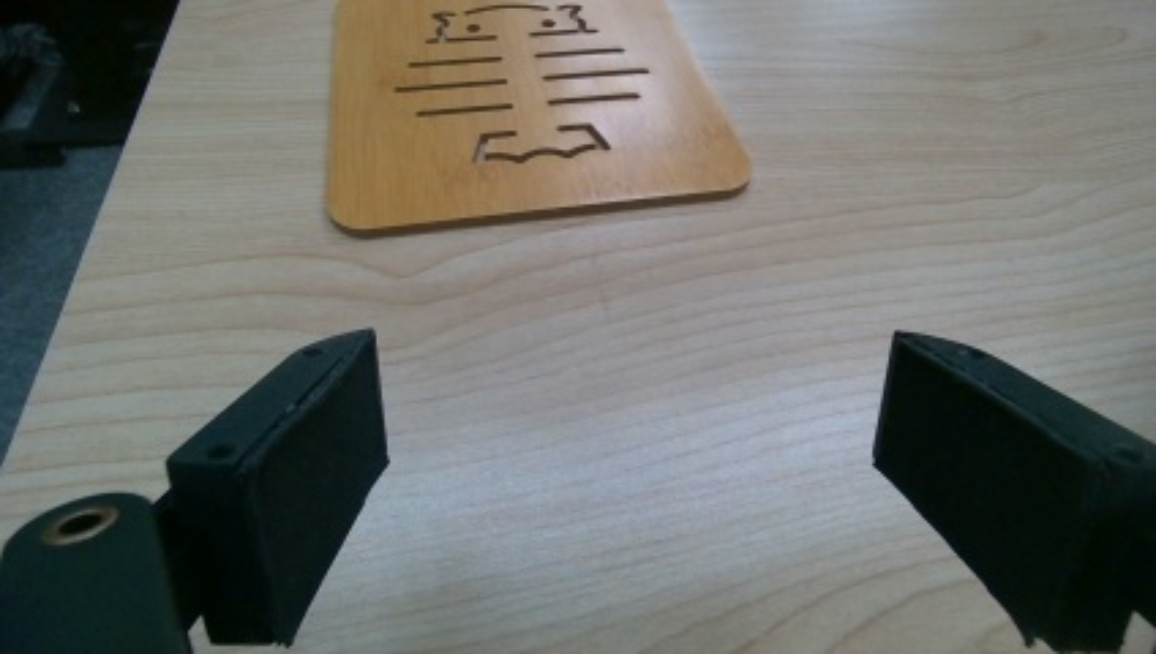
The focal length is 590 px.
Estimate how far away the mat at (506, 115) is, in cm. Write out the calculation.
True size ≈ 14.1 cm
Edges: (331, 115), (723, 115)
Apparent size = 723 − 331 = 392 px
Distance from the camera = focal length × true size ÷ apparent size = 590 × 14.1 ÷ 392 = 21.2 cm
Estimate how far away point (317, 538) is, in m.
0.075
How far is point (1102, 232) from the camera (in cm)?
19.9
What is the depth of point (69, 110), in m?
1.173
